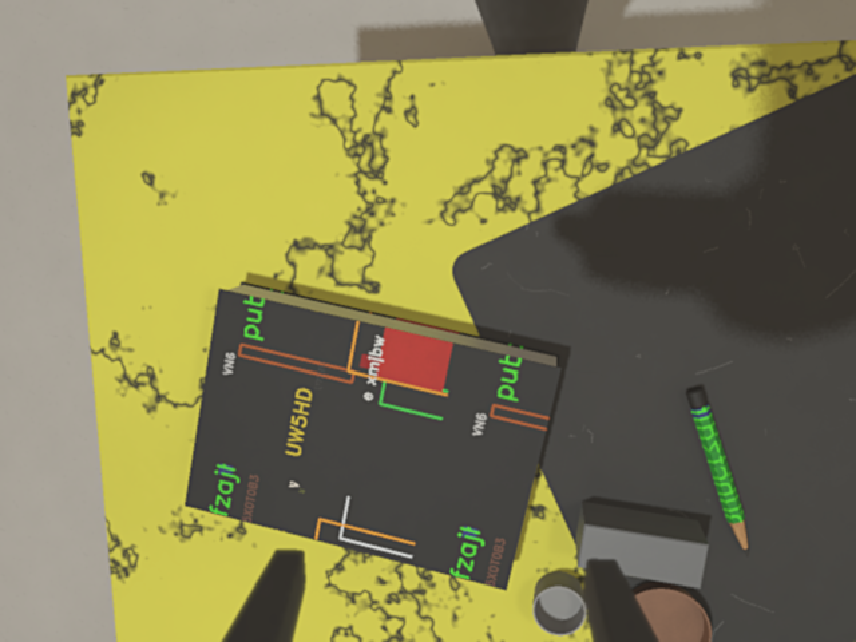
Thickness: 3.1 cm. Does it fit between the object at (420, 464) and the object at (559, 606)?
no

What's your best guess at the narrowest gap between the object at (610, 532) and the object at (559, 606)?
2.1 cm

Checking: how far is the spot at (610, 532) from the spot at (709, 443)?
7.5 cm

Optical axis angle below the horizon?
78 degrees

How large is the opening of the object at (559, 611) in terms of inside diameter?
2.9 cm

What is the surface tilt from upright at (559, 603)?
90 degrees

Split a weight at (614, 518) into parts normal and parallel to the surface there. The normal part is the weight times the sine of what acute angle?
0 degrees

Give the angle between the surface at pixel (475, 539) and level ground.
0 degrees

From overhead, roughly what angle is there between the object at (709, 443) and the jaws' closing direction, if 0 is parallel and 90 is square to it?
69 degrees

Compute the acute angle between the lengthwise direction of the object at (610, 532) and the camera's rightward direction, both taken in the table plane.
7 degrees

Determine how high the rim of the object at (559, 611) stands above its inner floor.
1.5 cm

